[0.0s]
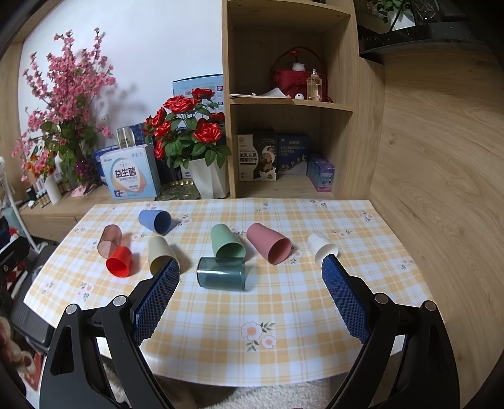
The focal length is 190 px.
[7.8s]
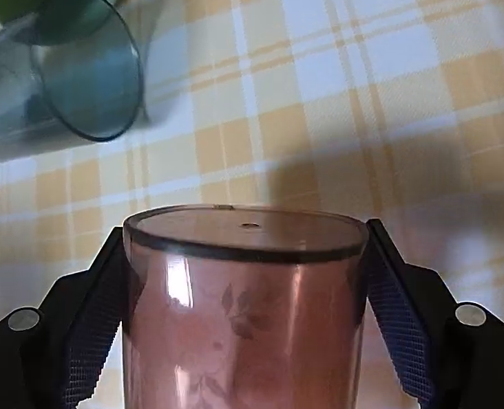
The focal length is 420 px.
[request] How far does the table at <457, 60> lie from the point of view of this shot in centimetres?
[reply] 14.0 centimetres.
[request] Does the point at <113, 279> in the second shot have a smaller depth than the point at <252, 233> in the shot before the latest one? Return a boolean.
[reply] True
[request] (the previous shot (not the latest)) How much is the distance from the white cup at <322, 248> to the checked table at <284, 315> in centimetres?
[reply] 18.4 centimetres.
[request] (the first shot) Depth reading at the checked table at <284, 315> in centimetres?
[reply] 33.0 centimetres.
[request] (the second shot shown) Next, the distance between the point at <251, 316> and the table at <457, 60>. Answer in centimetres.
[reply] 12.0 centimetres.
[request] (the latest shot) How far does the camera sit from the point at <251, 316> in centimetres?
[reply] 8.8 centimetres.
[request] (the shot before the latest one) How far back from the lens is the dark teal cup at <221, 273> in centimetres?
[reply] 35.6 centimetres.
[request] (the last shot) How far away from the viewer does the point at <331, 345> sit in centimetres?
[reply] 9.4 centimetres.
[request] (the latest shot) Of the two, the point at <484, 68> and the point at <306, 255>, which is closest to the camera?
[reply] The point at <306, 255>.
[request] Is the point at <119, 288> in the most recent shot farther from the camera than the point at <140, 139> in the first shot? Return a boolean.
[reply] False
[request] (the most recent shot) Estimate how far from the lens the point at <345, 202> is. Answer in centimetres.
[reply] 15.3 centimetres.
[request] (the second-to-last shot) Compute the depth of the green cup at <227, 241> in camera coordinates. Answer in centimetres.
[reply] 41.2 centimetres.
